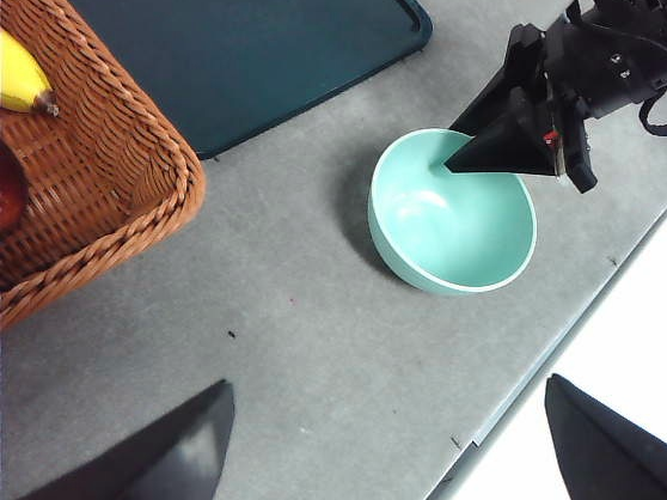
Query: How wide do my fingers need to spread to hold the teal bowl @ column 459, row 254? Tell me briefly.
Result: About 4.6 in, judging by the image.
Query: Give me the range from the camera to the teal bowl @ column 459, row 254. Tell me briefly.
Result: Depth: 15.8 in.
